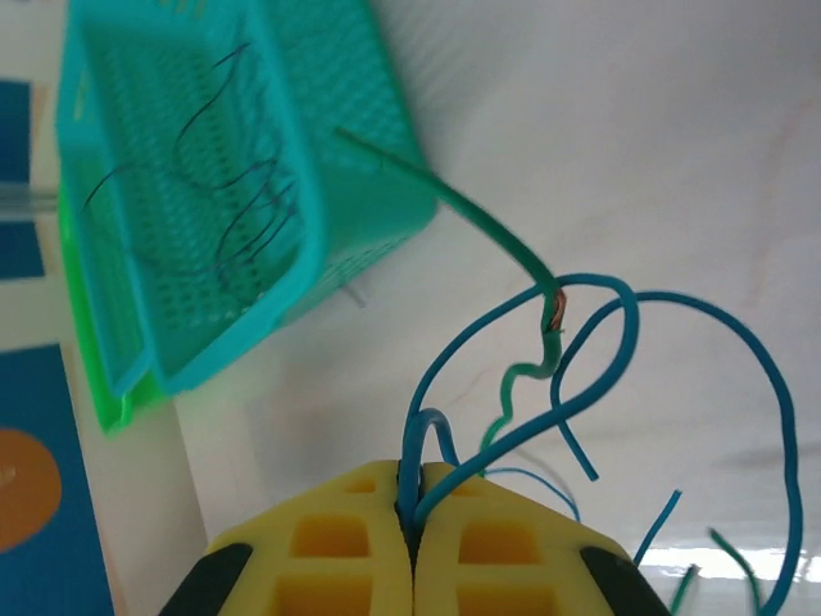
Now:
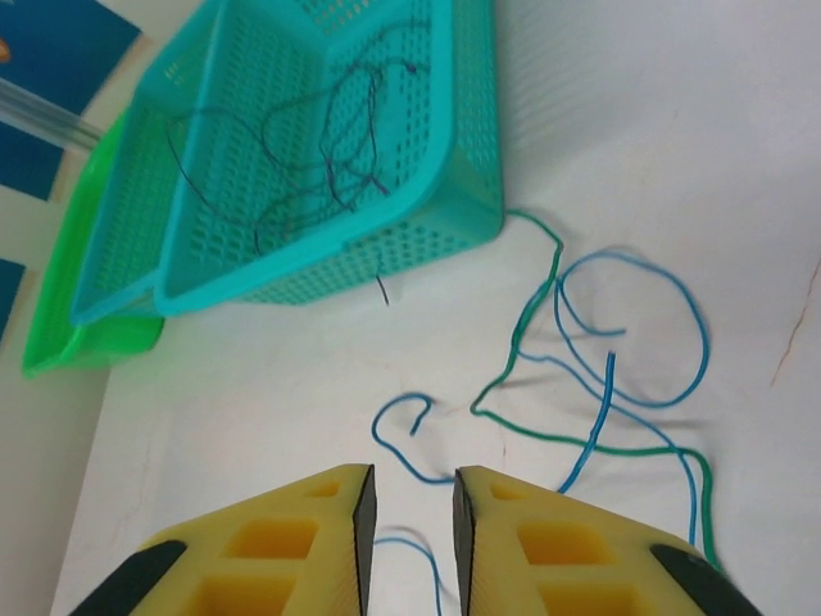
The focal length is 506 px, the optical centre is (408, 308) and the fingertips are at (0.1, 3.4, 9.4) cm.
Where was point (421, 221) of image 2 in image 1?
[346, 255]
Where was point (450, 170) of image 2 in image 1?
[343, 213]
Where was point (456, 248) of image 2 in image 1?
[399, 243]
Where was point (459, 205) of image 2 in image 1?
[378, 219]
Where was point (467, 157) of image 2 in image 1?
[364, 170]
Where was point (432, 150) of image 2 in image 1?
[309, 222]
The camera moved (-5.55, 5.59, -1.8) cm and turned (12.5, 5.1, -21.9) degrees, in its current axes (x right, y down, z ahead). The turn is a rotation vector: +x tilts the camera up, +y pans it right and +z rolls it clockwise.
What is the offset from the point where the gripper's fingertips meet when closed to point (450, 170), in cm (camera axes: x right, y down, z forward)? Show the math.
Same point in image 1: (343, 213)
Lens distortion: small
With the camera's turn undone = (343, 213) rotated by (-12.5, -5.1, 21.9) degrees = (319, 296)
Shift in x = 319 - 450 = -131 px
Pixels from centre = 319 - 408 = -89 px
Depth = (focal length * move right - pixels from centre * move ahead) / shift = (506 * (-5.55) - (-89) * (-1.8)) / (-131) = (-2808.3 - 160.2) / (-131) = -2968.5 / (-131) = 22.7 cm
Right of the camera = (x - centre x) * depth / focal length = (450 - 408) * 22.7 / 506 = 1.9 cm
Down from the camera = (y - centre y) * depth / focal length = (170 - 308) * 22.7 / 506 = -6.2 cm
Offset = (right, down, depth) - fingertips = (1.9, -6.2, 22.7) - (0.1, 3.4, 9.4) = (1.8, -9.6, 13.3) cm
Would closing now pinch that exact spot? no
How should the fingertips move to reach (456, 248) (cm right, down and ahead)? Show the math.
Same point in image 1: (399, 243)
Lens distortion: small
With the camera's turn undone = (399, 243) rotated by (-12.5, -5.1, 21.9) degrees = (359, 344)
Shift in x = 359 - 456 = -97 px
Pixels from centre = 359 - 408 = -49 px
Depth = (focal length * move right - pixels from centre * move ahead) / shift = (506 * (-5.55) - (-49) * (-1.8)) / (-97) = (-2808.3 - 88.2) / (-97) = -2896.5 / (-97) = 29.9 cm
Right of the camera = (x - centre x) * depth / focal length = (456 - 408) * 29.9 / 506 = 2.8 cm
Down from the camera = (y - centre y) * depth / focal length = (248 - 308) * 29.9 / 506 = -3.5 cm
Offset = (right, down, depth) - fingertips = (2.8, -3.5, 29.9) - (0.1, 3.4, 9.4) = (2.7, -6.9, 20.5) cm
Would closing now pinch that exact spot? no
